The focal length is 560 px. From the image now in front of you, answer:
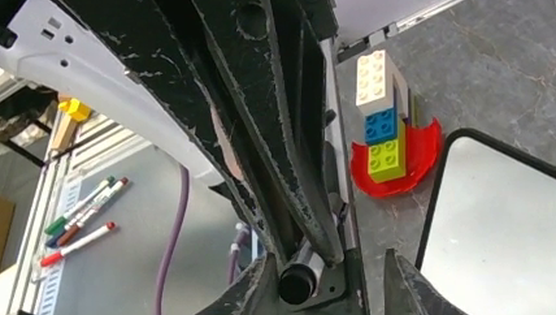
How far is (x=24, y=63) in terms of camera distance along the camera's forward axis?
0.424 metres

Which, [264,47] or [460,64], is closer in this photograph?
[264,47]

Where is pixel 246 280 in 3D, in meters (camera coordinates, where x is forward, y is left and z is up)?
(0.115, 0.006, -0.025)

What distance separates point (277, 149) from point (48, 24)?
32.9 cm

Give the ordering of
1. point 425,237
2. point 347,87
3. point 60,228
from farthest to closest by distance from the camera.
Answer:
point 60,228 > point 347,87 > point 425,237

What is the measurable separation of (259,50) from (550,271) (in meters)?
0.241

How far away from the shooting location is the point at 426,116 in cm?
59.8

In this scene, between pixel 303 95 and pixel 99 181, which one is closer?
pixel 303 95

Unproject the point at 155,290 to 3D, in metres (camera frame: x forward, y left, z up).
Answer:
(0.697, 0.149, -0.164)

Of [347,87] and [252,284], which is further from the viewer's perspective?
[347,87]

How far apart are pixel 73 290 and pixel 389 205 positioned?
47.9 cm

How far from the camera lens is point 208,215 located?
0.716 m

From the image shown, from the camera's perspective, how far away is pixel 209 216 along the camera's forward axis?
2.343 feet

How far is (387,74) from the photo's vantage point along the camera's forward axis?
1.837 ft

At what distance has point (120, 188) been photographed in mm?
861

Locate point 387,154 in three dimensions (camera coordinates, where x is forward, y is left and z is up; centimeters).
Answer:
(53.5, -10.6, 0.3)

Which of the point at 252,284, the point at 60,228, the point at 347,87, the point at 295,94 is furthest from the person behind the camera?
the point at 60,228

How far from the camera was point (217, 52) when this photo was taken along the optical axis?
5.91 inches

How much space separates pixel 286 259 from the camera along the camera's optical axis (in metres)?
0.169

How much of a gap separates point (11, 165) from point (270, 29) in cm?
347.0

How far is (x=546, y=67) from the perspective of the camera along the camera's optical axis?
0.540 m

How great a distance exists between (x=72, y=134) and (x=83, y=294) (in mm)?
369

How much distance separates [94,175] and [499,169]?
73.9 centimetres
